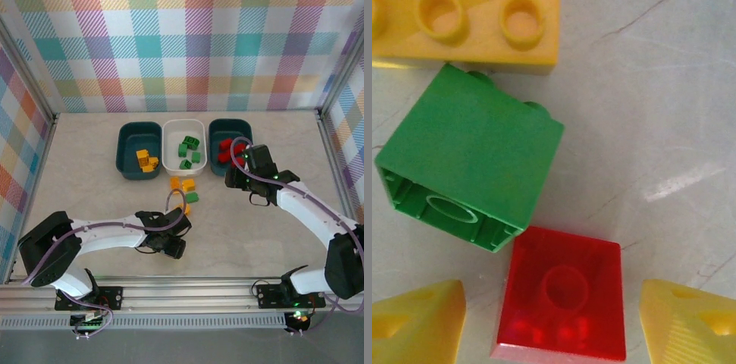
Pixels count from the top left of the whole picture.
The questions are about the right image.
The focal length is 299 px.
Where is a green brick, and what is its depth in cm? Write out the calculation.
Position in the image: (471, 159)
Edges: (399, 124), (542, 187)
Size in the image = √((542 - 399)² + (187 - 124)²) = 156 px
Real size ≈ 3.3 cm
Depth = focal length × real size / size in the image = 299 × 3.3 / 156 = 6.3 cm
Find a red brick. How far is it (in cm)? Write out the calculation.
Position in the image: (561, 299)
Edges: (505, 289), (623, 311)
Size in the image = √((623 - 505)² + (311 - 289)²) = 120 px
Real size ≈ 3.1 cm
Depth = focal length × real size / size in the image = 299 × 3.1 / 120 = 7.7 cm
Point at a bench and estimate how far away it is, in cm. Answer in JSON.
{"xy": [705, 114], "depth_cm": 8.9}
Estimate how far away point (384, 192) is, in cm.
8.7
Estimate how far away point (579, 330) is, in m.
0.07
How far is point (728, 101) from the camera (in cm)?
8.8
